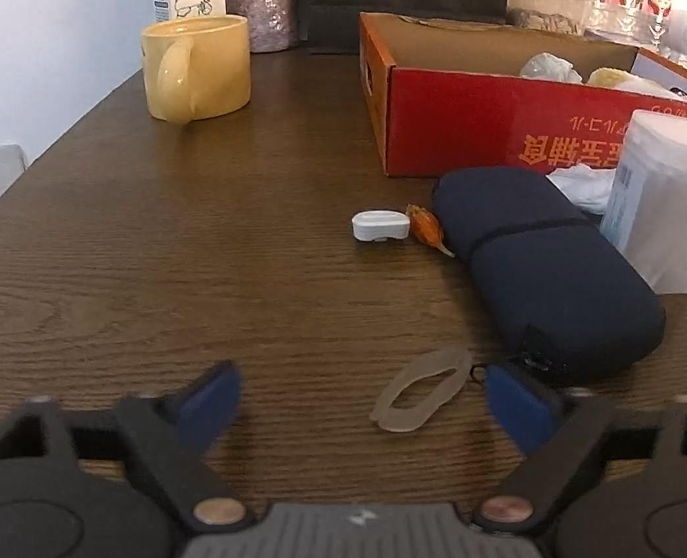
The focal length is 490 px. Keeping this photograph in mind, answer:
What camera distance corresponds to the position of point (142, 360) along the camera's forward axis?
0.185 meters

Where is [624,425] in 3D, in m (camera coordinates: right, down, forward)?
(0.055, 0.030, 0.082)

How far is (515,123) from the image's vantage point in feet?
0.921

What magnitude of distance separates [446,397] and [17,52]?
892 mm

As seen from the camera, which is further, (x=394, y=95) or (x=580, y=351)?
(x=394, y=95)

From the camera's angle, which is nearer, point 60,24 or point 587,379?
point 587,379

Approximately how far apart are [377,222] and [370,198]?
0.167 ft

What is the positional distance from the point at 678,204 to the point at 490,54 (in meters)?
0.350

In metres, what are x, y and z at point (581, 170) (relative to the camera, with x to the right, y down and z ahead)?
(0.150, -0.067, 0.278)

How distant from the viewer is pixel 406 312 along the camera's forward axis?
21.2 centimetres

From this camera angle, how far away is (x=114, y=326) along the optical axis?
0.656 feet

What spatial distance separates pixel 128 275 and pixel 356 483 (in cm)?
15.1

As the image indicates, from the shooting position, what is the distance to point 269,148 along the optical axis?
342 millimetres

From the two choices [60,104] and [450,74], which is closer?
[450,74]

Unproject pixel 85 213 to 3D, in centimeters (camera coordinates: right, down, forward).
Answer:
(-16.1, -3.9, 27.3)

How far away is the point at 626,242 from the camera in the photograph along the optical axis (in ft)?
0.662

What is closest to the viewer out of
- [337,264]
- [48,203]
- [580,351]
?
[580,351]

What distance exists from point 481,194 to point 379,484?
6.08 inches

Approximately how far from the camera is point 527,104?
272mm

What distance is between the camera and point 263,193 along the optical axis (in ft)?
0.955

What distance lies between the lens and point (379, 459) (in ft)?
0.508

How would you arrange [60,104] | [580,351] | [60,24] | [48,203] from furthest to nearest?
[60,104], [60,24], [48,203], [580,351]

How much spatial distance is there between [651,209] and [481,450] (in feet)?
0.426
